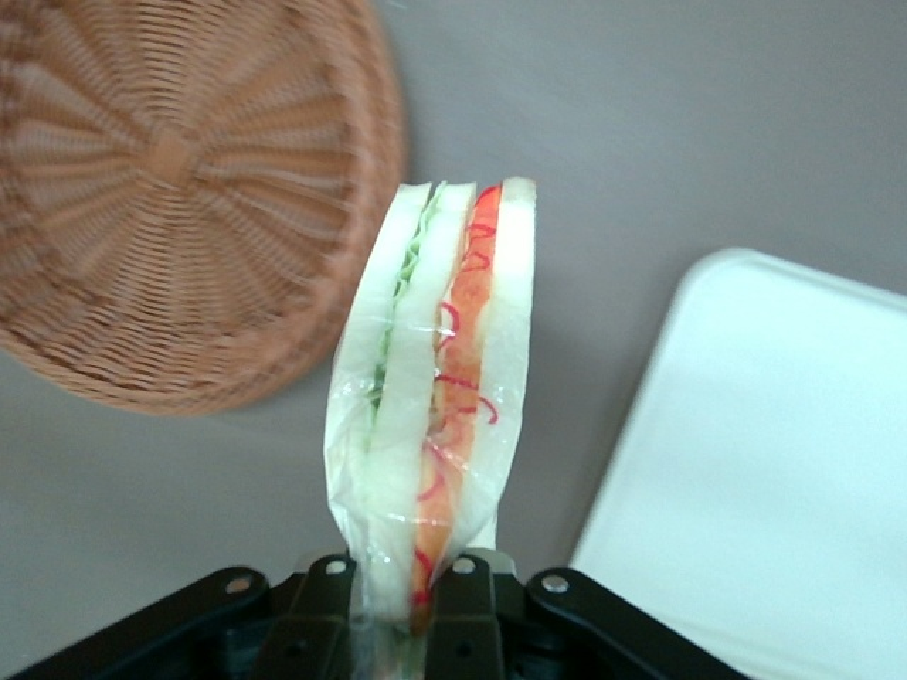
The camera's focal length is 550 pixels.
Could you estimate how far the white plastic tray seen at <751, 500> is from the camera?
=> 0.354 m.
